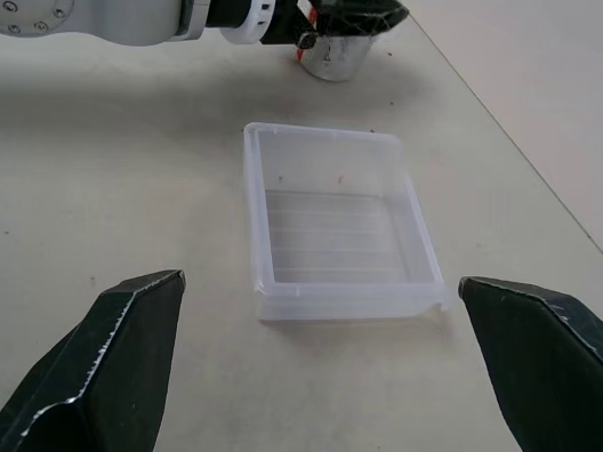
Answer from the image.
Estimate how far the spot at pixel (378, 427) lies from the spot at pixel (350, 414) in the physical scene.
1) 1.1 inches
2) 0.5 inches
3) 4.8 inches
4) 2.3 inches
2
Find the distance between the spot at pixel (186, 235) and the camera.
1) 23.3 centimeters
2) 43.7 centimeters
1
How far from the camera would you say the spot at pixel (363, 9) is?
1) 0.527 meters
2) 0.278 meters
2
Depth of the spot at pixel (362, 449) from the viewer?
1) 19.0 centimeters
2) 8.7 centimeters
1
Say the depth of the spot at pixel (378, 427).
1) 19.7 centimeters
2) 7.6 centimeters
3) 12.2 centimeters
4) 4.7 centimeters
1
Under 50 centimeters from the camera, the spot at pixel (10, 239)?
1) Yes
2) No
1
